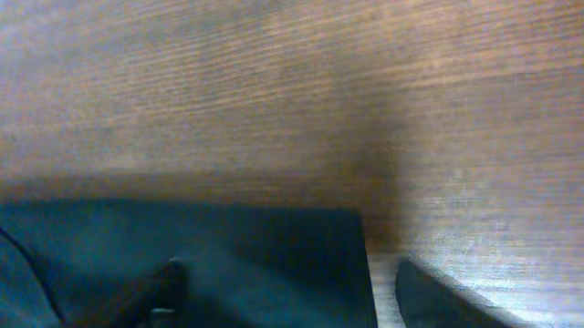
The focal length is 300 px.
Euclidean distance, fingertips → the dark garment @ column 275, row 260?
=> 2.8 cm
